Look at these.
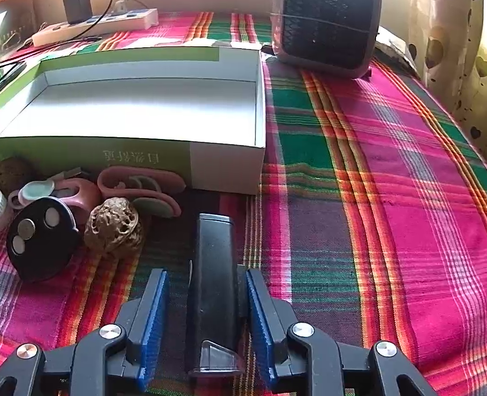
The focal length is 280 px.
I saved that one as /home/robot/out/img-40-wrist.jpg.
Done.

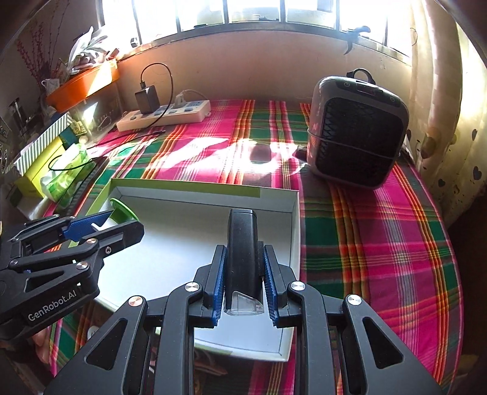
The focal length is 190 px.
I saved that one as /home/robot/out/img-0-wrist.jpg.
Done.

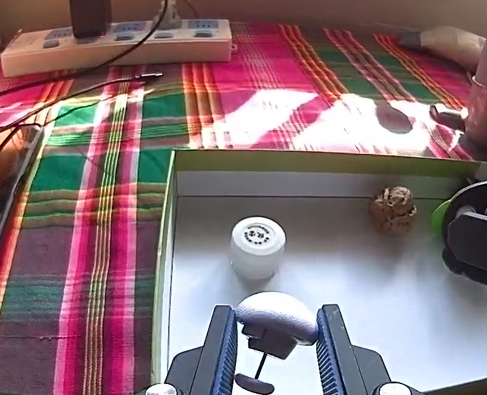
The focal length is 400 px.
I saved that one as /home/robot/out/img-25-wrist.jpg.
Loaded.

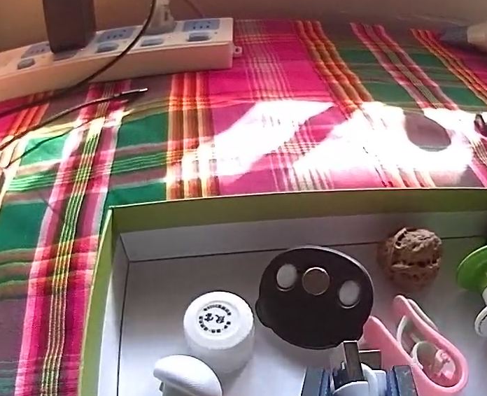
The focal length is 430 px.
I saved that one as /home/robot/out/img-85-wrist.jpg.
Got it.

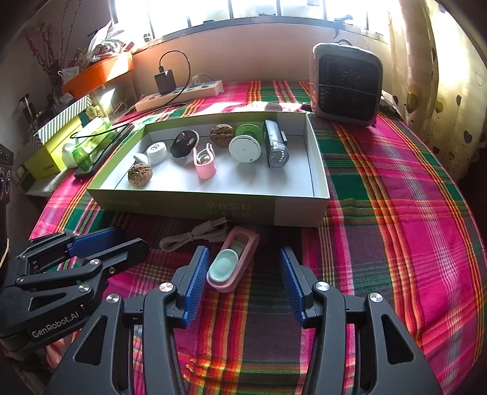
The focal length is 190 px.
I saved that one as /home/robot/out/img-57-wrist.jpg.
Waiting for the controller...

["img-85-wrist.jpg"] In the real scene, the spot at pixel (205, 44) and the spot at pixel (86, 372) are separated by 11.3 inches, point to point.
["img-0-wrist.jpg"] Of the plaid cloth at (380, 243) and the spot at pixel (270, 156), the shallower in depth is the plaid cloth at (380, 243).
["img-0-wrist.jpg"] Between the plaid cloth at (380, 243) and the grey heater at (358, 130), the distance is 4.9 inches.
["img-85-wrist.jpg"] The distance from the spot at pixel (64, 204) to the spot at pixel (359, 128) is 7.7 inches.
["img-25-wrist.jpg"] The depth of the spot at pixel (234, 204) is 9.2 inches.
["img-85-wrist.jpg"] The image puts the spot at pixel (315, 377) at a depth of 4.0 inches.
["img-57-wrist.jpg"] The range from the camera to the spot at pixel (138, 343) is 3.7 inches.
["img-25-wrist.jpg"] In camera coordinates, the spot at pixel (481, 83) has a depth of 11.2 inches.
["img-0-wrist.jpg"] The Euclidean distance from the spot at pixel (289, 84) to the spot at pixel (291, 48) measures 4.0 inches.
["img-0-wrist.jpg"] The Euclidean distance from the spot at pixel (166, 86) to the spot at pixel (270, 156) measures 16.8 inches.
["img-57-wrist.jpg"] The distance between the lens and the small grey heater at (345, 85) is 7.9 inches.
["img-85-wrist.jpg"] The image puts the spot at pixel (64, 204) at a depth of 9.4 inches.
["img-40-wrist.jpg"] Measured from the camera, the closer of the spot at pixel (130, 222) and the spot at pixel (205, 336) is the spot at pixel (205, 336).
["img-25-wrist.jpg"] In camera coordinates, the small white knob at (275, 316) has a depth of 4.2 inches.
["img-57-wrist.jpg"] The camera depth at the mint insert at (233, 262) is 4.8 inches.
